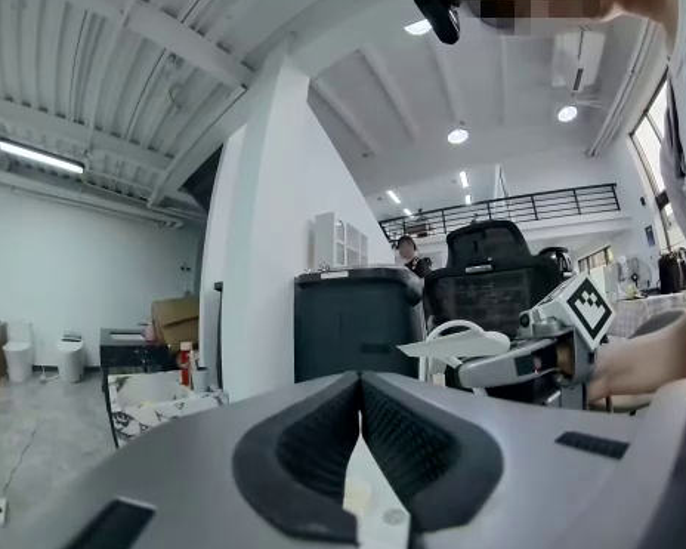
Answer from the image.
Q: What's the as-the-crow-flies distance from point x=320, y=95 to point x=559, y=253 (feet)? No need to be exact.
A: 17
Q: point x=342, y=286 or point x=169, y=308 nearer to camera
A: point x=342, y=286
Q: For this image, determine the depth of point x=166, y=292. I need it in feet. No need to be exact.
A: 11
